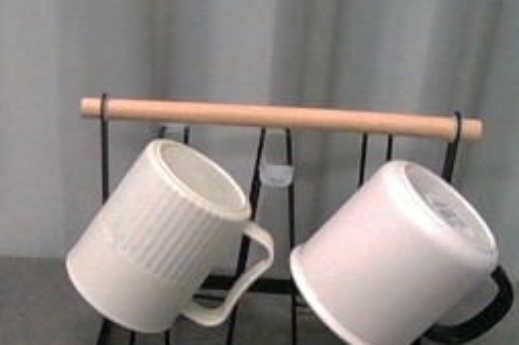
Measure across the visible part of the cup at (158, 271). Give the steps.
Actual size ≈ 11.2 cm
Endpoints: (120, 323), (230, 176)
Size in the image = √((230 − 120)² + (323 − 176)²) = 184 px
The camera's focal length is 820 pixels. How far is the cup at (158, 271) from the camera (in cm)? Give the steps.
Distance = focal length × actual size / size in the image = 820 × 11.2 / 184 = 49.9 cm
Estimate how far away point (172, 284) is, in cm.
49.0
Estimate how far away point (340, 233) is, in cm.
47.7
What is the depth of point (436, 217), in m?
0.442
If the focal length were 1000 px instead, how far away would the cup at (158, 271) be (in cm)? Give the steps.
Distance = focal length × actual size / size in the image = 1000 × 11.2 / 184 = 60.9 cm
